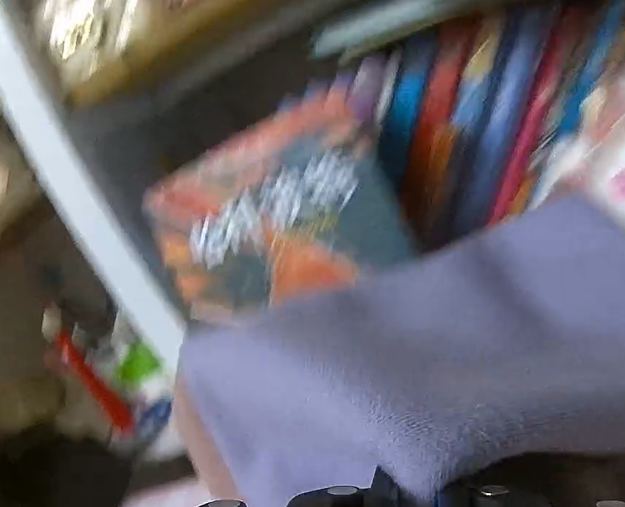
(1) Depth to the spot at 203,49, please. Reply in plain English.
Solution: The range from the camera to the spot at 203,49 is 0.422 m.
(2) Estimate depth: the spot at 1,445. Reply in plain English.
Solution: In camera coordinates, the spot at 1,445 has a depth of 0.508 m.
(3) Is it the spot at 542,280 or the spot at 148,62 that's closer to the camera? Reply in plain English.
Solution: Looking at the spot at 542,280 and the spot at 148,62, the camera sits closer to the spot at 542,280.
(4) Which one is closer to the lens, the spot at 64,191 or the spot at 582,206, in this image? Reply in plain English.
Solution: Of the spot at 64,191 and the spot at 582,206, nearest the camera position is the spot at 582,206.
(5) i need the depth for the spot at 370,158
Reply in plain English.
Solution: Relative to the camera, the spot at 370,158 sits at a depth of 0.324 m.
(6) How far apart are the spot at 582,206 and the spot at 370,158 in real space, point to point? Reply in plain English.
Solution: The actual distance between the spot at 582,206 and the spot at 370,158 is close to 0.126 m.
